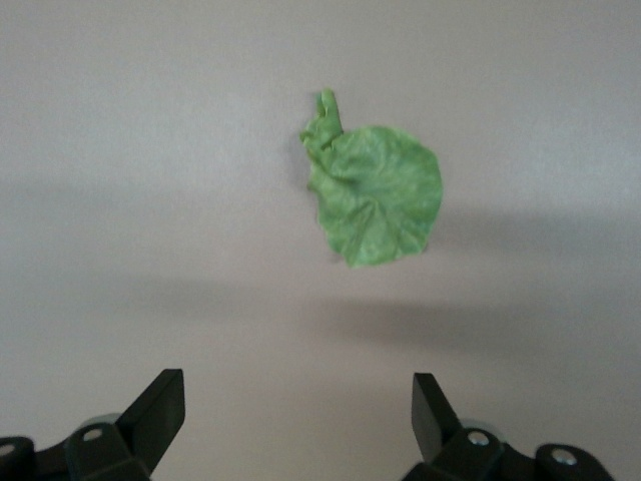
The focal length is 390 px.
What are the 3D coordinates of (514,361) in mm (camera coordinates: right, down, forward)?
(162, 99, 327)

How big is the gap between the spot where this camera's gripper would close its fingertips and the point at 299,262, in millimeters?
171

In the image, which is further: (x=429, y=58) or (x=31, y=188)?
(x=31, y=188)

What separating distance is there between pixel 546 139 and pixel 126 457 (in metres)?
0.328

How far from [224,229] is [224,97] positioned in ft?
0.352

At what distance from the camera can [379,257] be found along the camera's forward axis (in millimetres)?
301

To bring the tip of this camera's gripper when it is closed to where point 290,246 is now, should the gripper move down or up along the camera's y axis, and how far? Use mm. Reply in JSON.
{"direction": "up", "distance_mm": 61}

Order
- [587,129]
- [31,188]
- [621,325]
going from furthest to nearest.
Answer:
[31,188] → [621,325] → [587,129]

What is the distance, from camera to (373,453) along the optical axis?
13.80 inches

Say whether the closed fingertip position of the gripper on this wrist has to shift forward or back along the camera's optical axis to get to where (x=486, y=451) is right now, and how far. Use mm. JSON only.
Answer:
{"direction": "back", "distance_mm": 65}

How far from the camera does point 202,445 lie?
14.31 inches

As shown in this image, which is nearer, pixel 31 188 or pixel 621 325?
pixel 621 325

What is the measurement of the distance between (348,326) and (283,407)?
97 millimetres

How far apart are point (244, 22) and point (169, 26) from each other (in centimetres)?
6.1

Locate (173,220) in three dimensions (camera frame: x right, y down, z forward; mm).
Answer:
(-128, -20, 331)

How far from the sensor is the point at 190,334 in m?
0.346

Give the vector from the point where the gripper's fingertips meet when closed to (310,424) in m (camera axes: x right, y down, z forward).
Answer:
(-0.001, 0.101, 0.187)

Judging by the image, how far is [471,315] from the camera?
12.74 inches

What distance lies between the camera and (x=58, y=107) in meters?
0.323

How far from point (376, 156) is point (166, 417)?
0.225 metres

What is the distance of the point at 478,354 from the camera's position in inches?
12.93

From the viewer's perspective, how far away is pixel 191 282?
0.339 m

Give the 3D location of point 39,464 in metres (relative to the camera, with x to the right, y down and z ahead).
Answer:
(-0.073, 0.056, 0.099)

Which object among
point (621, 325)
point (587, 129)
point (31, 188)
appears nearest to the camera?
point (587, 129)

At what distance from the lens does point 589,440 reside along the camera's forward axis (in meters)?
0.333

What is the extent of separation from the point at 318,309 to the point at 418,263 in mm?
92
